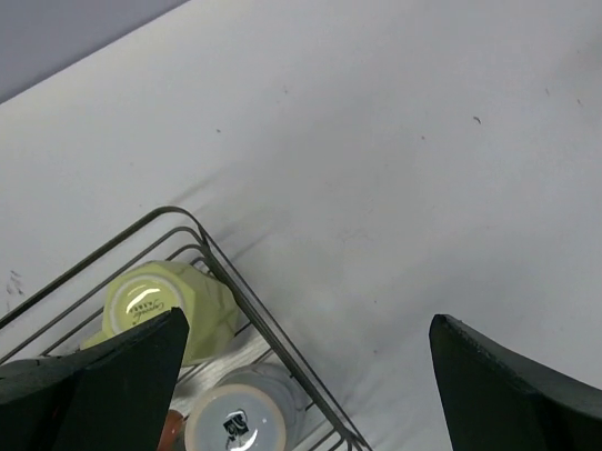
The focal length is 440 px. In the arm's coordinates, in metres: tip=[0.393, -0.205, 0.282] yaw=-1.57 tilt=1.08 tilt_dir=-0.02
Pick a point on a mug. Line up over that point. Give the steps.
Mug: at (244, 422)
Going straight down, the gripper lands at: (306, 345)
Gap right in the picture ≈ -0.040 m
Gap up in the picture ≈ -0.055 m
Picture right, in the arm's axes = (cos(yaw), sin(yaw)) = (cos(-1.57), sin(-1.57)) = (0.001, -1.000)
Picture up, in the arm's axes = (-sin(yaw), cos(yaw)) = (1.000, 0.001)
Move = gap right × picture right + gap up × picture up = -0.040 × (0.001, -1.000) + (-0.055) × (1.000, 0.001) = (-0.055, 0.040) m
Goal = tip + move = (0.393, -0.205) + (-0.055, 0.040) = (0.338, -0.165) m
Length of the move = √((-0.055)² + 0.040²) = 0.068 m
Lined up already (within 0.02 m)? 0.068 ≥ 0.02, so no
